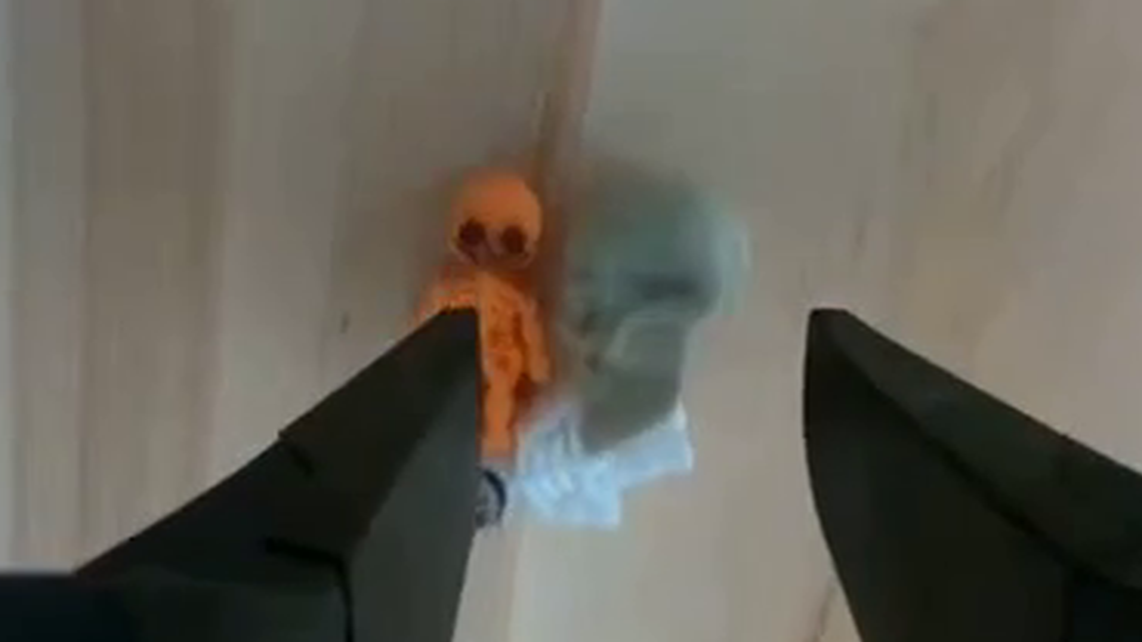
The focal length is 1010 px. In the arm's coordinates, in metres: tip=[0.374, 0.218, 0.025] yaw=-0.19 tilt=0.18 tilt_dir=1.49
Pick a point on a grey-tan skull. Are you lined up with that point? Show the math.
Grey-tan skull: at (637, 282)
Spot straight below the gripper: (658, 341)
Gap right in the image ≈ -0.002 m
Gap up in the image ≈ 0.007 m
Image right, in the arm's axes = (cos(yaw), sin(yaw)) = (cos(-0.19), sin(-0.19)) = (0.982, -0.189)
Image up, in the arm's axes = (-sin(yaw), cos(yaw)) = (0.189, 0.982)
Move = gap right × image right + gap up × image up = -0.002 × (0.982, -0.189) + 0.007 × (0.189, 0.982) = (-0.001, 0.007) m
Target = tip + move = (0.374, 0.218) + (-0.001, 0.007) = (0.373, 0.225) m
Length of the move = √((-0.001)² + 0.007²) = 0.007 m
Lined up (within 0.02 m)? 0.007 < 0.02, so yes
